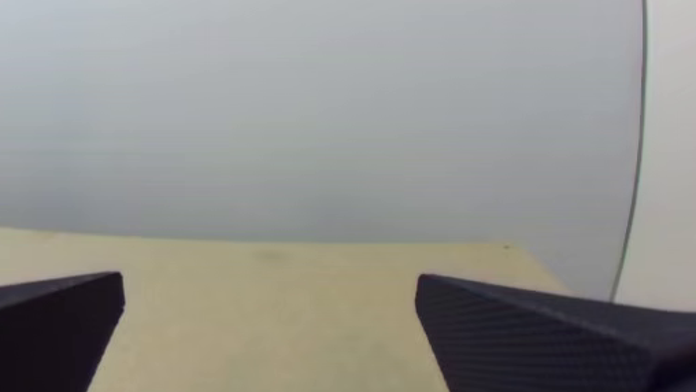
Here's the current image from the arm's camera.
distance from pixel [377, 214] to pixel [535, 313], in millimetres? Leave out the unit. 624
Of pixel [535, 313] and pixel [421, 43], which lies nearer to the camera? pixel [535, 313]
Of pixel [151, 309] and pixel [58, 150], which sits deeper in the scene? pixel [58, 150]
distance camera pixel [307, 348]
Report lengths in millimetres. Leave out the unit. 348
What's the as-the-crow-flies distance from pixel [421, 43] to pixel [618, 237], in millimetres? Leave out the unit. 493
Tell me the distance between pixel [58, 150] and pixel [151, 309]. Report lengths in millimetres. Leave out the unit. 404
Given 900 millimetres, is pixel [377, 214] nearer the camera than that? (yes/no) Yes.
